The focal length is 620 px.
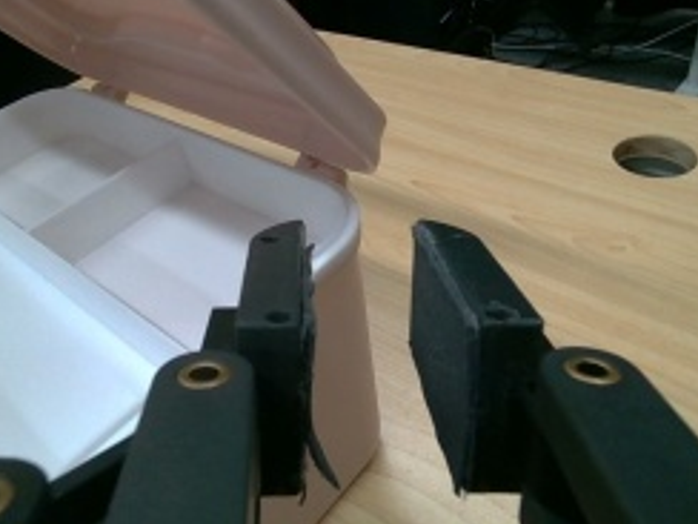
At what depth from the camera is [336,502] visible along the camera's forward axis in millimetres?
269

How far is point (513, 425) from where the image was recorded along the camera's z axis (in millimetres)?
79

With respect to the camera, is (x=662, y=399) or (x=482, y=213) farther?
(x=482, y=213)

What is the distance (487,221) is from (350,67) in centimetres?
25.6

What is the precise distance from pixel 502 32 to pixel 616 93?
1620 mm

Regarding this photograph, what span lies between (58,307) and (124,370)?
4.6 cm

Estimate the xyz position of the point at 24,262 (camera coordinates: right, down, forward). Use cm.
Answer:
(-12.9, 0.0, 23.8)

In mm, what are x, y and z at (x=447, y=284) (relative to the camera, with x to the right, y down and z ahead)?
(13, 3, 85)

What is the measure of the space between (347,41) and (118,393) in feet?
1.655

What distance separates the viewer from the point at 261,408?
76mm

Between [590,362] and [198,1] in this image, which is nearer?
[590,362]

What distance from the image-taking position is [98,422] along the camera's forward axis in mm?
186

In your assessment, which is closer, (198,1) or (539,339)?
(539,339)

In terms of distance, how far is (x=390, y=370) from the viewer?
0.316 metres

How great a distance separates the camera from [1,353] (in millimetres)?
211

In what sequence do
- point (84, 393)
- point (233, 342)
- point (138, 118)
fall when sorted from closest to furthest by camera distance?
point (233, 342) < point (84, 393) < point (138, 118)

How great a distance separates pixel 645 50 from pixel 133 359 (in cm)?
196.8

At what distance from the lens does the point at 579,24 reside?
1842 mm

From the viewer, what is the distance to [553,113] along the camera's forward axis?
1.548 feet

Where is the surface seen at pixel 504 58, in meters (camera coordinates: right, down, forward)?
(0.470, -0.617, 1.889)

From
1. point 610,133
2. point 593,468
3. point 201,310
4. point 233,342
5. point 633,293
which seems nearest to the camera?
point 593,468

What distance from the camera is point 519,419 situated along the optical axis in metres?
0.078

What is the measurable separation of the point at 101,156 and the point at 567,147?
0.307 metres
